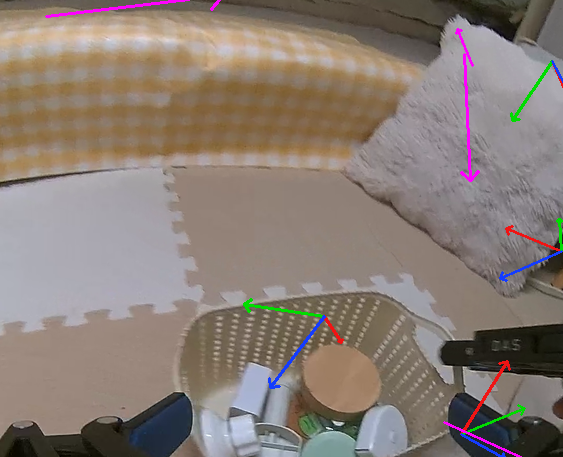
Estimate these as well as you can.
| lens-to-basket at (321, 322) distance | 12.7 inches |
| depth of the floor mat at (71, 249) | 16.7 inches |
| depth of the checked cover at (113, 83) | 18.8 inches |
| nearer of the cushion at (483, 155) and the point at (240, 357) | The point at (240, 357) |
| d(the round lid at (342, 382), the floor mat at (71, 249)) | 13.7 inches |
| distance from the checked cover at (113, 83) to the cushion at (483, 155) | 21.0 inches |
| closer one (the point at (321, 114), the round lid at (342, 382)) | The round lid at (342, 382) |
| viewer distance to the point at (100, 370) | 12.1 inches |
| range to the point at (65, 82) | 17.6 inches |
